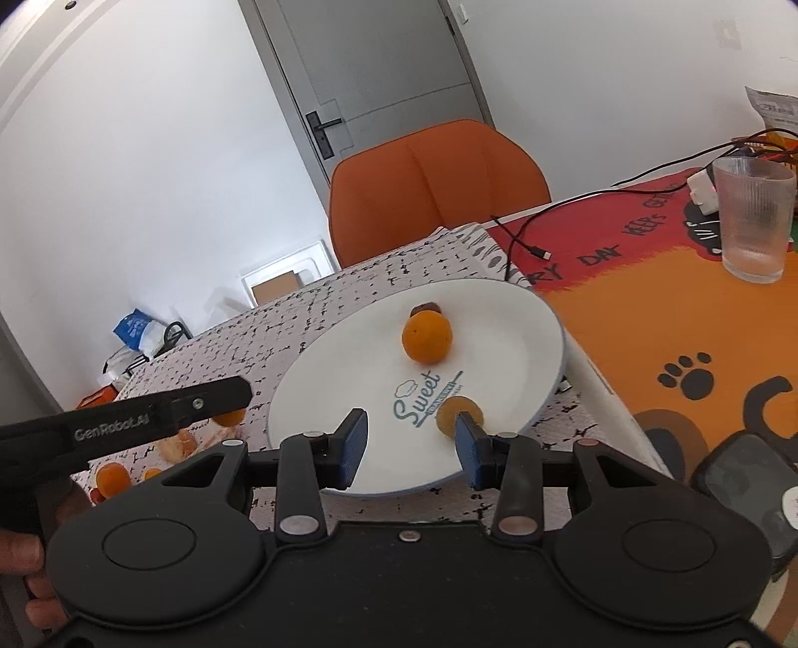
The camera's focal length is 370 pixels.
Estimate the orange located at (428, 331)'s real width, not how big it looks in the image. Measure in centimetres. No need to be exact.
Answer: Approx. 4 centimetres.
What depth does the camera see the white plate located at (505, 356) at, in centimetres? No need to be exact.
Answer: Approx. 25 centimetres.
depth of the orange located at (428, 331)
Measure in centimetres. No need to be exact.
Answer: Approx. 27 centimetres.
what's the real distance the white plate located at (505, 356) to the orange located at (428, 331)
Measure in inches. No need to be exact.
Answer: Approx. 2 inches.
